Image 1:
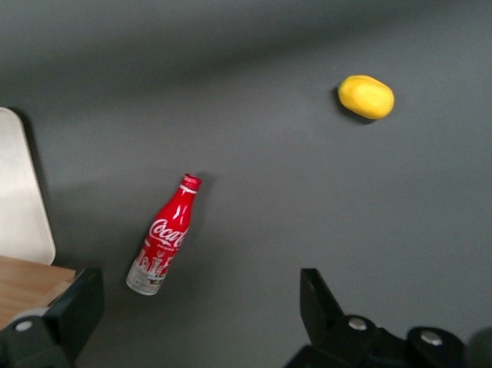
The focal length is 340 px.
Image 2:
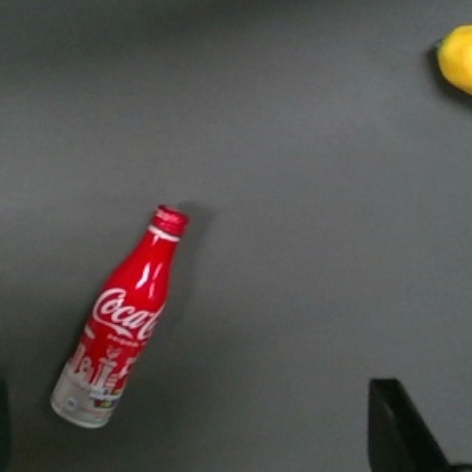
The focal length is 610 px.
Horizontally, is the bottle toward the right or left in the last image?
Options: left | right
left

